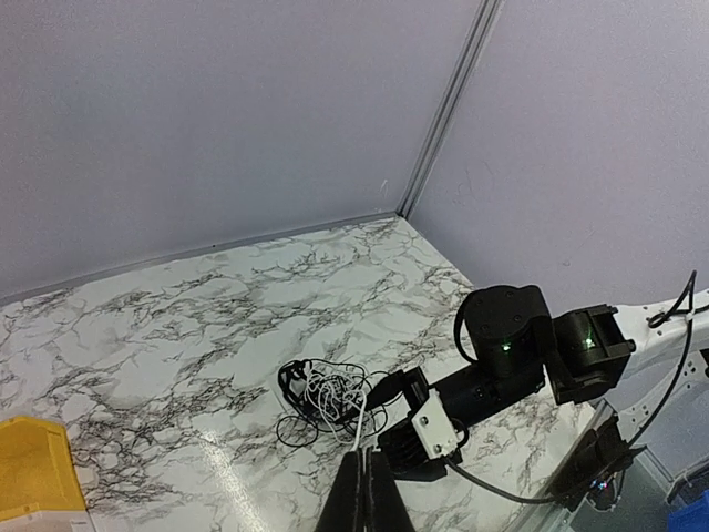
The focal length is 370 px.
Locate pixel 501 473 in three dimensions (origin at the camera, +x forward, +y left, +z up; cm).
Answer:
(51.4, -22.5, -32.2)

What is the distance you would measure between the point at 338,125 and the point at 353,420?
55.6cm

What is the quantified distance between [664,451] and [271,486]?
81.0 cm

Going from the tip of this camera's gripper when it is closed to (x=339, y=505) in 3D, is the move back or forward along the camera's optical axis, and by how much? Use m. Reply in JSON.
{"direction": "back", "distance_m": 0.027}

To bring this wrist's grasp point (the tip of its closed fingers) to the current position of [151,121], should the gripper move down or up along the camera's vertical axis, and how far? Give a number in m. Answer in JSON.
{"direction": "up", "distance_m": 0.289}

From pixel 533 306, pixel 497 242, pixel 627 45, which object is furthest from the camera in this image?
pixel 497 242

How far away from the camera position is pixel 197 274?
25.79 inches

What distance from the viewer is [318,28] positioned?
0.543 m

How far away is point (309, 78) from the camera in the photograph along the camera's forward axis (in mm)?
607

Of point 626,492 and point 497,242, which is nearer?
point 626,492

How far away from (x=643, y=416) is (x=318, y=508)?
0.480 metres

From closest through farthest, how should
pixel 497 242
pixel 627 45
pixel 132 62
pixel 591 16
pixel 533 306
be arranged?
1. pixel 533 306
2. pixel 132 62
3. pixel 627 45
4. pixel 591 16
5. pixel 497 242

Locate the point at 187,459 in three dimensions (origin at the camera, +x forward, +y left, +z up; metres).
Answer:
(0.412, 0.227, -0.242)

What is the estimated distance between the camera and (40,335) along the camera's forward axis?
449 millimetres

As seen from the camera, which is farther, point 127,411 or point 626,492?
point 626,492

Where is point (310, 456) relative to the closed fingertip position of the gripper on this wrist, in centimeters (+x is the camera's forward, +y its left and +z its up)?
(37.7, 7.1, -19.7)

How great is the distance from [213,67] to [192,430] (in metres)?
0.536

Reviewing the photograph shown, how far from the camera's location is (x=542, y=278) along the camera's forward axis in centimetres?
78.8

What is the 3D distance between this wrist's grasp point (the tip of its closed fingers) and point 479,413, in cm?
26.3

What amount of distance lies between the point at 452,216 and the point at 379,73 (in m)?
0.423

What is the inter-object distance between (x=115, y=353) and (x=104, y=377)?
0.047 meters

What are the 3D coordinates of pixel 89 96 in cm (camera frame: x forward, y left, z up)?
(39.6, 38.9, 25.2)

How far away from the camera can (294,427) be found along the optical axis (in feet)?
1.626

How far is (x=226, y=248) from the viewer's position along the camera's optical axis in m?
0.729

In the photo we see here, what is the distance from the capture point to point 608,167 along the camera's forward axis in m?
0.609

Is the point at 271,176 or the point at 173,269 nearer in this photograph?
the point at 173,269

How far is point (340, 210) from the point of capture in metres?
0.901
